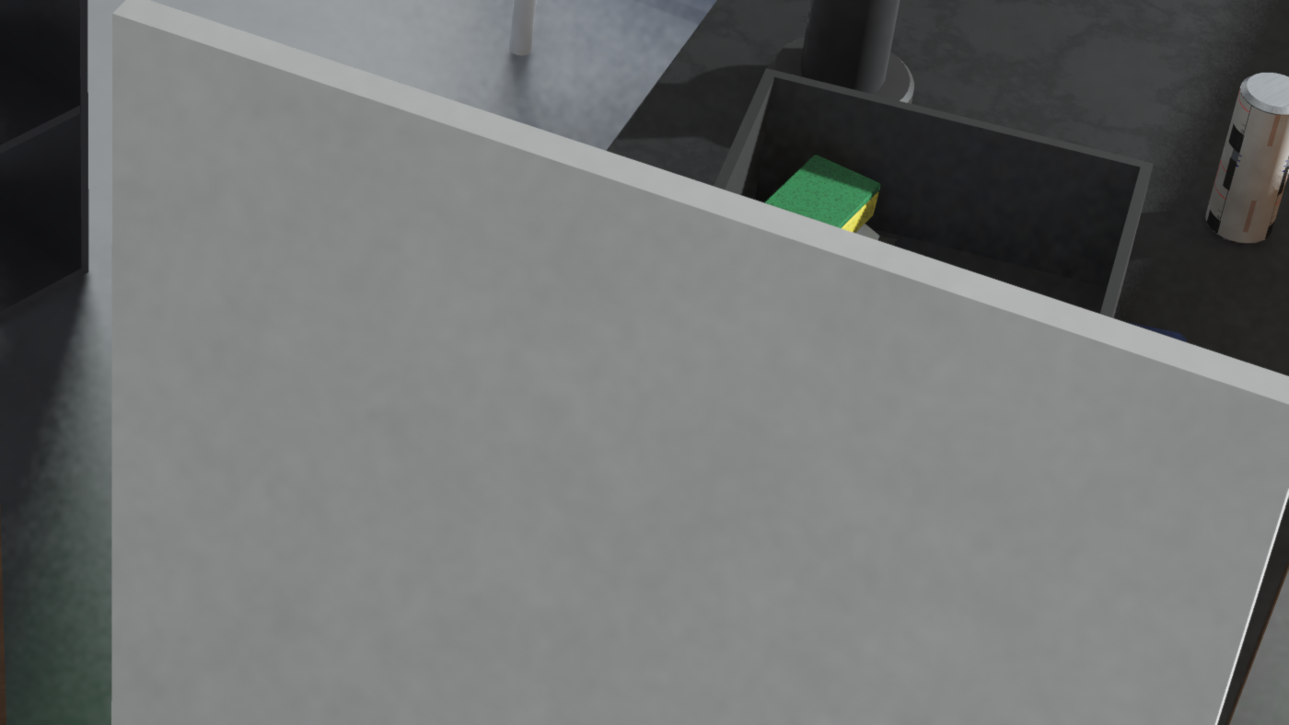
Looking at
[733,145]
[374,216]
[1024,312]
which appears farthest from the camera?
[733,145]

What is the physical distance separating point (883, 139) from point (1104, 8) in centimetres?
41.5

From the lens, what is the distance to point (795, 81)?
2511mm

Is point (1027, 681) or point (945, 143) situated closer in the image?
point (1027, 681)

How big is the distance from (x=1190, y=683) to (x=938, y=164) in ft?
2.992

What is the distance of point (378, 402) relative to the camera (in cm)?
177.0

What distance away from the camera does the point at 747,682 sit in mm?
1786

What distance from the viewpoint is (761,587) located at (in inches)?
68.53

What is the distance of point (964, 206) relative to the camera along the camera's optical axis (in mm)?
2538

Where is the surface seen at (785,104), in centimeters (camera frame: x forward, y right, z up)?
(252.5, 10.7, 19.6)

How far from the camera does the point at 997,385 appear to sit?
5.256 feet

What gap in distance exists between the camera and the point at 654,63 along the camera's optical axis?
4.102m

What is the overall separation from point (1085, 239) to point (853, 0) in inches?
10.37

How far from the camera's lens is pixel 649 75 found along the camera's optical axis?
4081 mm

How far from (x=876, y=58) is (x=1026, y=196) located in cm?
19.4

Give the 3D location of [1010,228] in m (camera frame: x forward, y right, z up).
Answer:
(2.539, 0.280, 0.102)

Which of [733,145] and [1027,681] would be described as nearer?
[1027,681]
